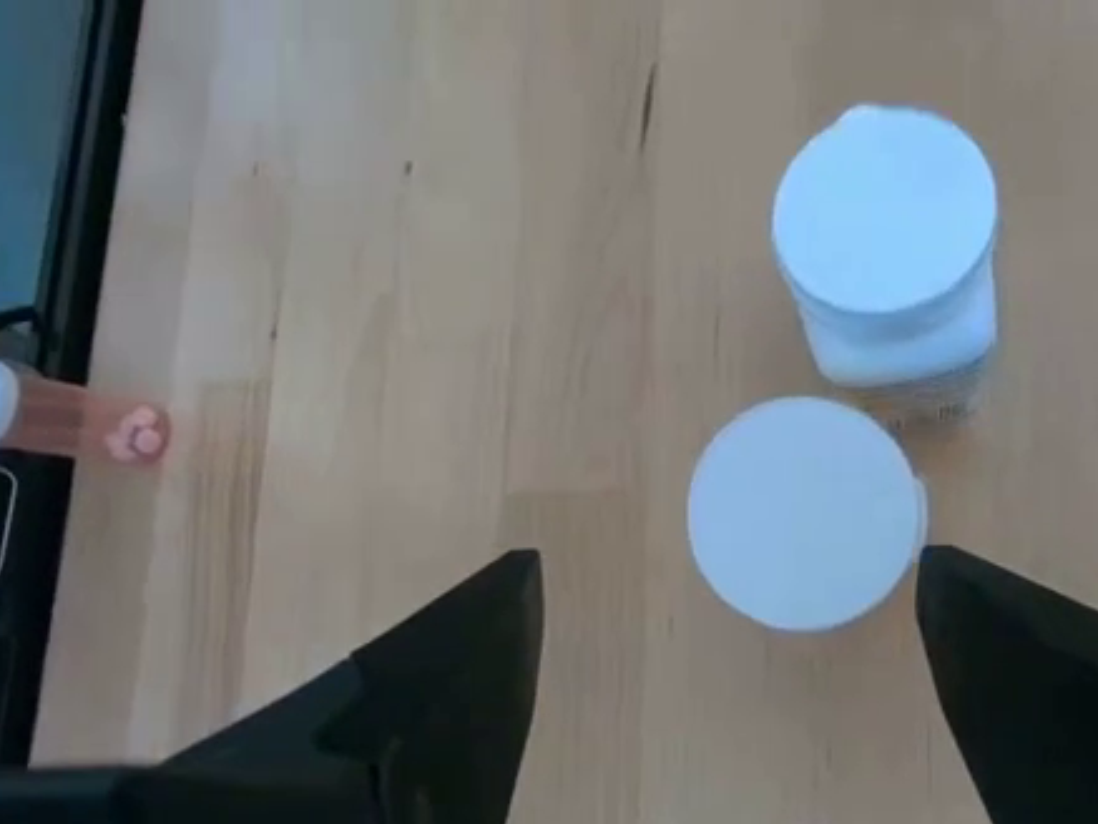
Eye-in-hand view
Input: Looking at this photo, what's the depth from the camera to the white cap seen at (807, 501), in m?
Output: 0.155 m, roughly.
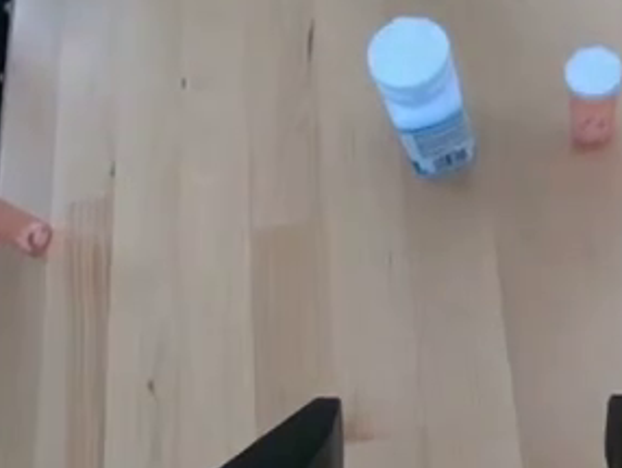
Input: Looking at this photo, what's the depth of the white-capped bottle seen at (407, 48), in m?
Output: 0.333 m, roughly.
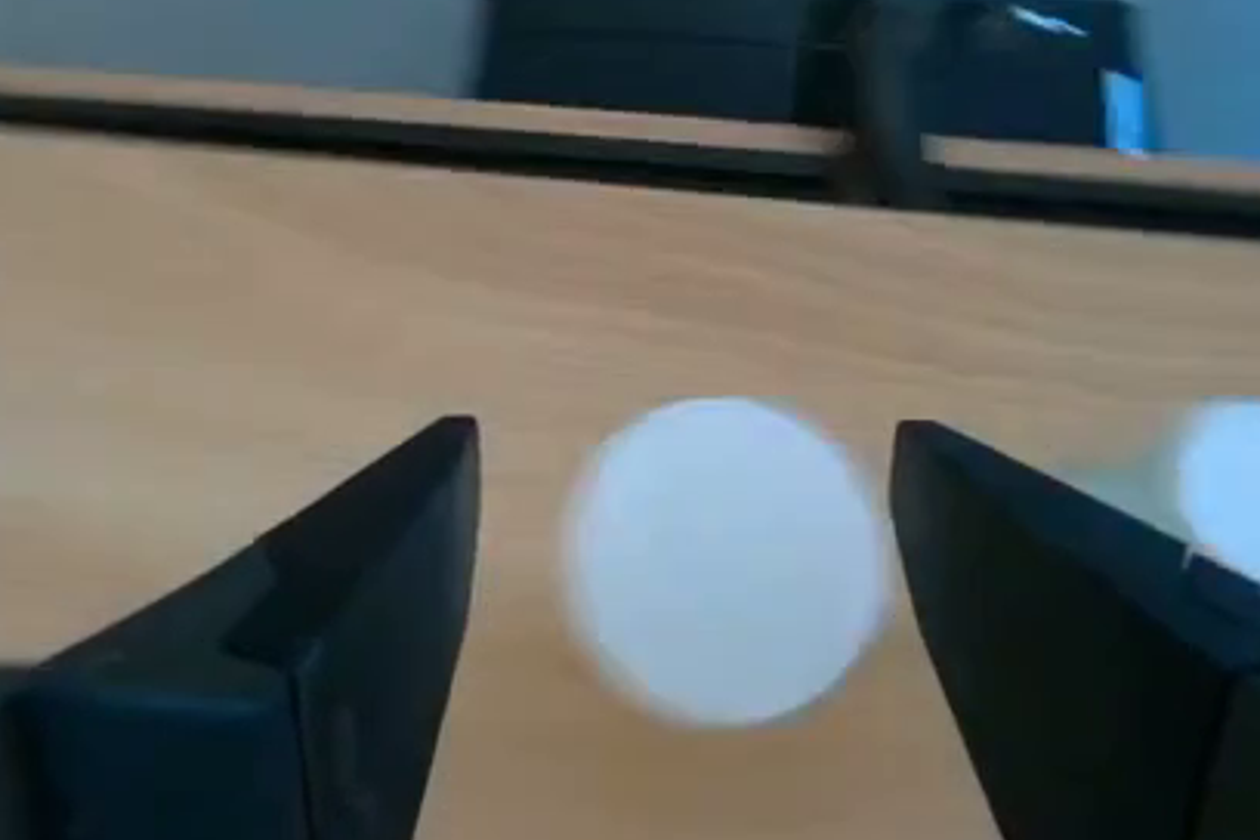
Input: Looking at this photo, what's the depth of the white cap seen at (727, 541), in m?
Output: 0.138 m, roughly.
